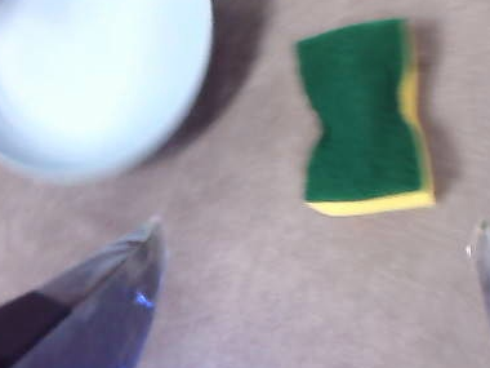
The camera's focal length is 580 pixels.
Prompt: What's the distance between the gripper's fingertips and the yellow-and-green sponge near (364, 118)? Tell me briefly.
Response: It's 19.1 cm.

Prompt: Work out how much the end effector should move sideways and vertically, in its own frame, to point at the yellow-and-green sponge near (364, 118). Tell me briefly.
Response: It's 2.2 cm right and 3.7 cm down.

